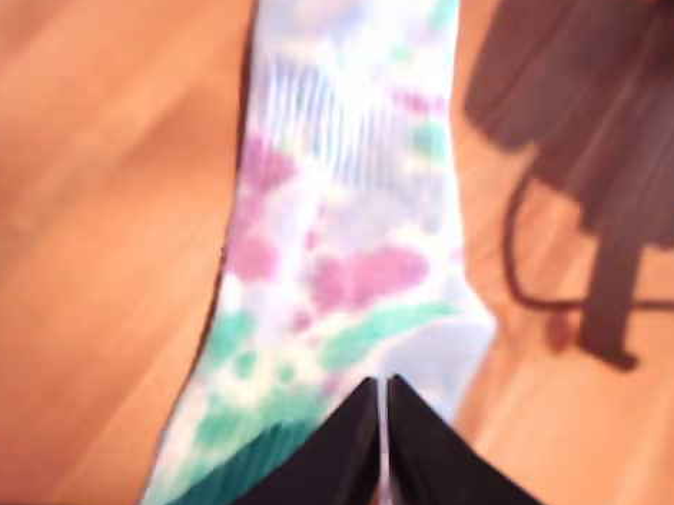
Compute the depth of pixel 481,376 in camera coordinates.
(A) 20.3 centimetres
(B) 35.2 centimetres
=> A
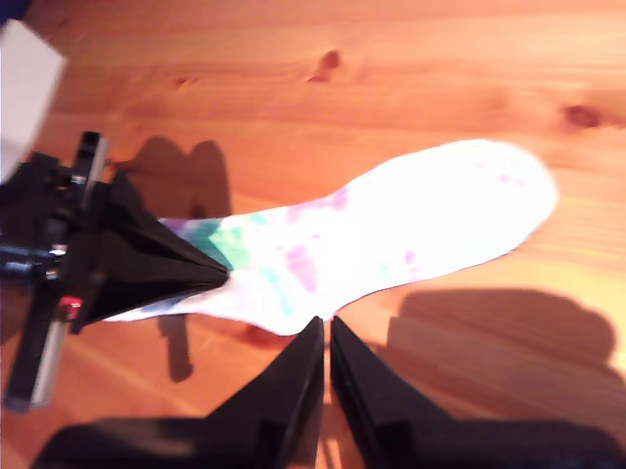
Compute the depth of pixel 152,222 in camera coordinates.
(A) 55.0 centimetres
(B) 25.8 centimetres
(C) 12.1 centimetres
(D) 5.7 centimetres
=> B
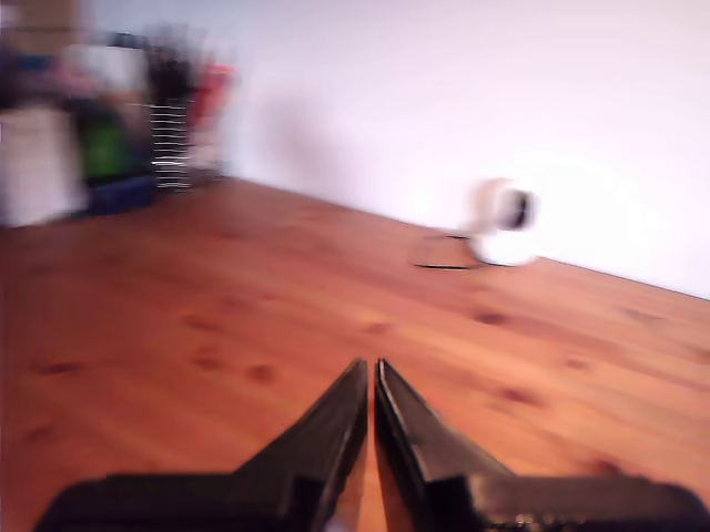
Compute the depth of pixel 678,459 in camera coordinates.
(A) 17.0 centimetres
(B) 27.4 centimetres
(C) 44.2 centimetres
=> C
